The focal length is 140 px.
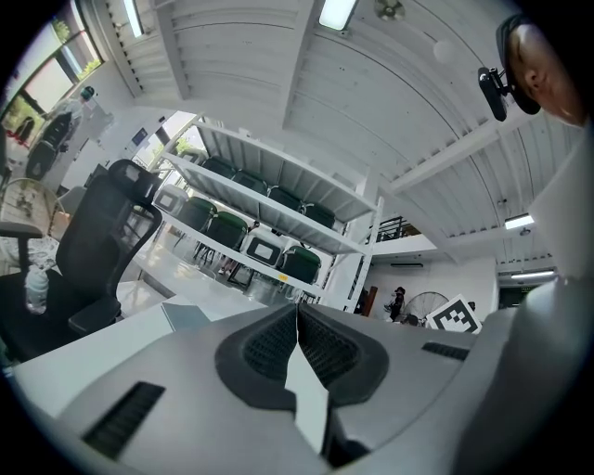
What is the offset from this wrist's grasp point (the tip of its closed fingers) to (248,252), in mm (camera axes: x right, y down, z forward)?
(-388, 73, 916)

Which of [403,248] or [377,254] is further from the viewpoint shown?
[377,254]

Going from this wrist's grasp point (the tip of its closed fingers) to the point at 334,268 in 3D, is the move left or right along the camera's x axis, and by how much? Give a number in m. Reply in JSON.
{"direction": "right", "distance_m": 0.422}

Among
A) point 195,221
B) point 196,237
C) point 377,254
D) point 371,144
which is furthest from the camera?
point 377,254

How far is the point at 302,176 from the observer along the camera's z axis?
1.303 meters

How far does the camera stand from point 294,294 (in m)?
4.636

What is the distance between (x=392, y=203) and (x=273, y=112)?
2.446m

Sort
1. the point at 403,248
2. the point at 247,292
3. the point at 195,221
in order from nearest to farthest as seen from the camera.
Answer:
the point at 195,221, the point at 247,292, the point at 403,248

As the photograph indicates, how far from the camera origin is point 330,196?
141.3 centimetres

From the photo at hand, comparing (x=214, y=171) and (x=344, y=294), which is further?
(x=344, y=294)

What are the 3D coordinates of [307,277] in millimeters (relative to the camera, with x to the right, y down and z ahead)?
(73, 338, 1110)

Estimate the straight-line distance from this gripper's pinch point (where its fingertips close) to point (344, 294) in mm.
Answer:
1658

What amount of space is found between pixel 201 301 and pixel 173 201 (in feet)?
2.945

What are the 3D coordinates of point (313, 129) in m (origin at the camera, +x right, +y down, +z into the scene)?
(0.224, -1.639, 1.853)

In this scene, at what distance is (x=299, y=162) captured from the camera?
114.3 cm

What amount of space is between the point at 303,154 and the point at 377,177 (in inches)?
49.20

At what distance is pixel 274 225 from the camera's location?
157.8cm

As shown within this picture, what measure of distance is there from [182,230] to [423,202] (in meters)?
3.453

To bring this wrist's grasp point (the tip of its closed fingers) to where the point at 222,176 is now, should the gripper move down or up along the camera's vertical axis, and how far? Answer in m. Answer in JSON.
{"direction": "up", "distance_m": 0.500}

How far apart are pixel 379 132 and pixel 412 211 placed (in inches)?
61.72

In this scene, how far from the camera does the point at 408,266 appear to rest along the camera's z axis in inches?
168.31

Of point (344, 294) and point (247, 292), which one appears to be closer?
point (344, 294)

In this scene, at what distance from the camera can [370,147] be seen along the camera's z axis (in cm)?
173.1

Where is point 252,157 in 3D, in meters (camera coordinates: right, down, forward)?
(-0.457, -0.792, 1.269)

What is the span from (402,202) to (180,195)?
308.5 cm

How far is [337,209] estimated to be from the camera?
62.92 inches

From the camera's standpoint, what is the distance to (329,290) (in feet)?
5.142
